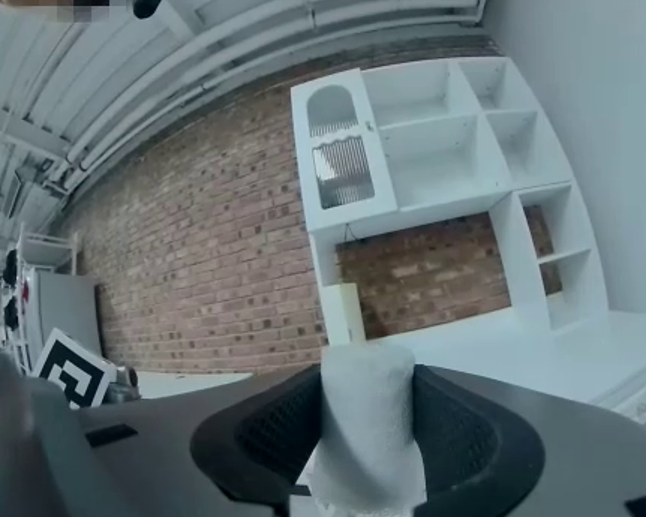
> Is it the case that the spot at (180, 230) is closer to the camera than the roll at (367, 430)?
No.
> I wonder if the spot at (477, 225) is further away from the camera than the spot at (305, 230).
No.
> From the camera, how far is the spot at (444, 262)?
Approx. 874 mm.
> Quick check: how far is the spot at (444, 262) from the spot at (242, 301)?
Approx. 984 mm.
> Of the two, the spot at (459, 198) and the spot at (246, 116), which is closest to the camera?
The spot at (459, 198).
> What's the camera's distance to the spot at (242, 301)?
Approx. 1145 mm.
